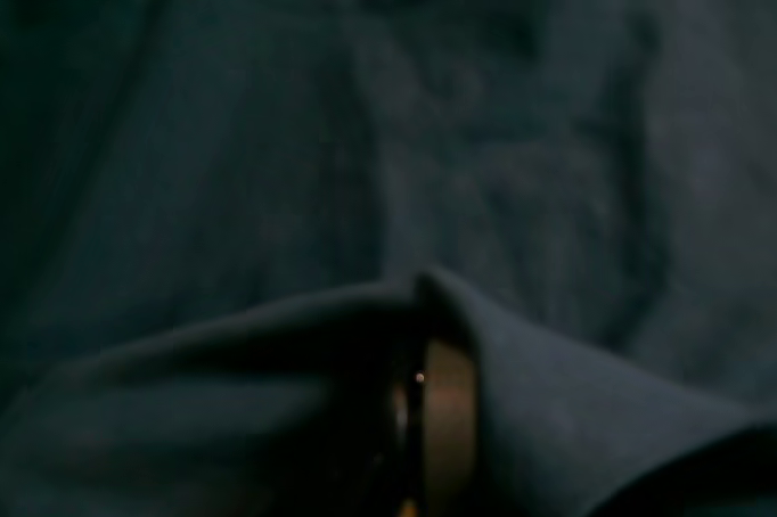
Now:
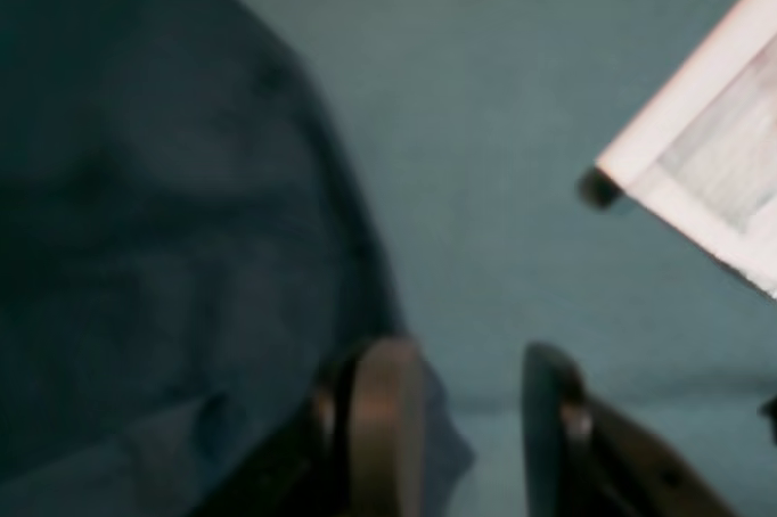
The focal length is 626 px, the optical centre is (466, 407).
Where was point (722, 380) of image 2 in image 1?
out of view
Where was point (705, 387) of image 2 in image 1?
out of view
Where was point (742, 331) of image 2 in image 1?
out of view
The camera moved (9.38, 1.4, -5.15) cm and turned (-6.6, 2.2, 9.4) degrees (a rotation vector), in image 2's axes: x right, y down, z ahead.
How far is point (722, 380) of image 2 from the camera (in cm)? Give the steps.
Same point in image 1: out of view, so can't triangulate
Depth ≈ 19.5 cm
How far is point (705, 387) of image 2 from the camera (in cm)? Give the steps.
Same point in image 1: out of view, so can't triangulate
Depth ≈ 19.5 cm
